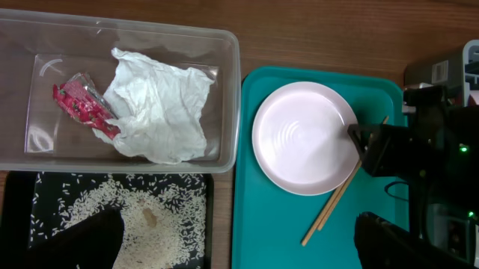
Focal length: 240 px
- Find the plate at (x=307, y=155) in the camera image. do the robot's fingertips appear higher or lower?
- lower
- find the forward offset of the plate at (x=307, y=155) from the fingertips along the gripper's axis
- 28.6 centimeters
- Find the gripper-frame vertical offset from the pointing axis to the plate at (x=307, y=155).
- down by 14.1 centimeters
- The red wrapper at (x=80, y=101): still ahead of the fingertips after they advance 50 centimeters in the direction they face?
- no
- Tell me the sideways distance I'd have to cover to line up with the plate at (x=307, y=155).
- right by 11.3 centimeters
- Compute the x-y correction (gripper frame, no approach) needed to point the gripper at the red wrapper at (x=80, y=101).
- left by 22.8 centimeters, then down by 3.5 centimeters
